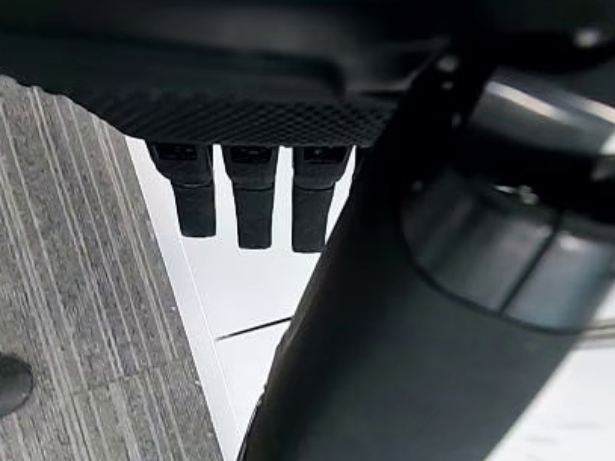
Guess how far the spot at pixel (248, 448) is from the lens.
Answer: Looks like 7.2 cm.
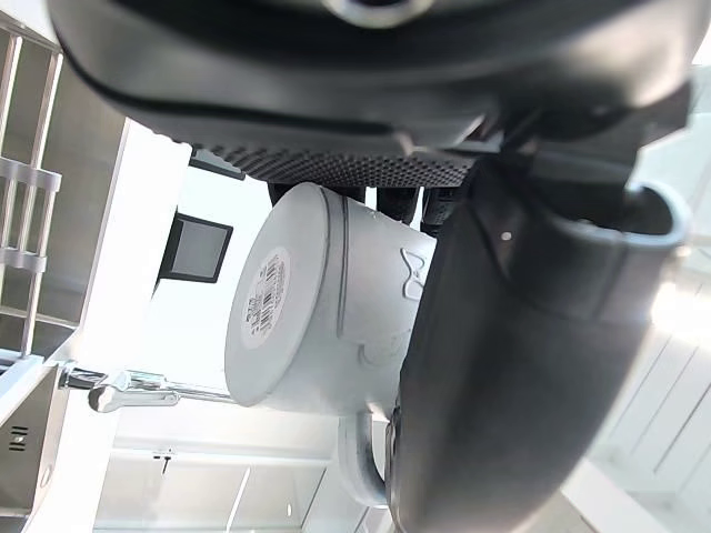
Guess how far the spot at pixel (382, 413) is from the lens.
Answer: Looks like 8.9 cm.
